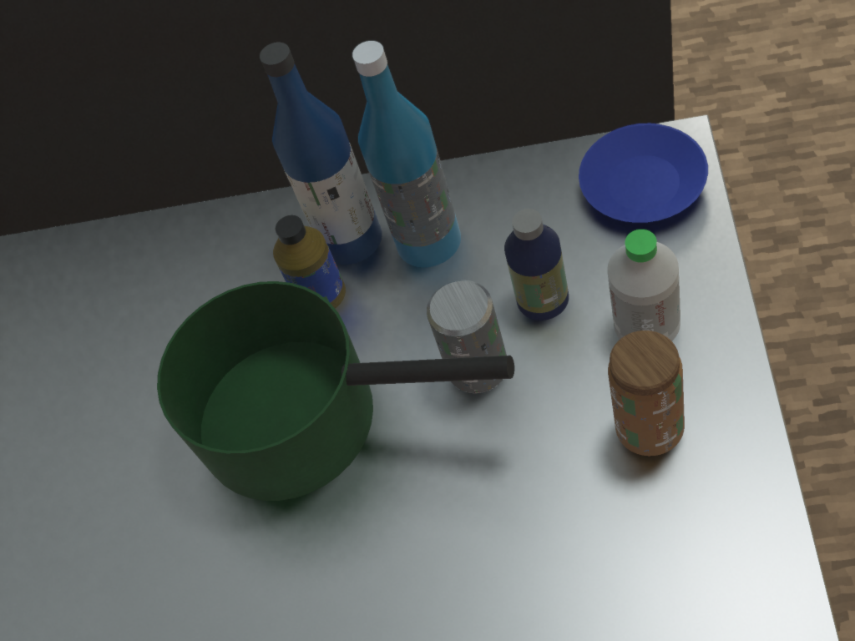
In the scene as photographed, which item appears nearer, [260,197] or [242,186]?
[260,197]

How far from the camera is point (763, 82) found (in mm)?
2628

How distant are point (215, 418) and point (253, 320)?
0.379 feet

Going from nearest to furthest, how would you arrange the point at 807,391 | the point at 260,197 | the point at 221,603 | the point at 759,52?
the point at 221,603 → the point at 260,197 → the point at 807,391 → the point at 759,52

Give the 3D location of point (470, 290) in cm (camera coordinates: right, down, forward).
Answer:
(4.3, -2.9, 118.2)

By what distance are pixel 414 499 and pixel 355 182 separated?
0.350 m

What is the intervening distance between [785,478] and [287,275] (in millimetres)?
555

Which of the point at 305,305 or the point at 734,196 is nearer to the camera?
the point at 305,305

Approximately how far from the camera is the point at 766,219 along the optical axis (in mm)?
2430

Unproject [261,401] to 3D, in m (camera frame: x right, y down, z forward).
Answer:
(-0.180, 0.088, 1.301)

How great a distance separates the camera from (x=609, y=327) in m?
1.271

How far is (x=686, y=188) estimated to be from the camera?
1339mm

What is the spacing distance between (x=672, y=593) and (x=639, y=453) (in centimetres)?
14.2

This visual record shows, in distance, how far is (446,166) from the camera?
1438 mm

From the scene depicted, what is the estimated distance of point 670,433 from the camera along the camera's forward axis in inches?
45.16

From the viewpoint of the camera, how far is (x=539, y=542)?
3.788ft

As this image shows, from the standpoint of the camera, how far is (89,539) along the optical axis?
125.3 centimetres
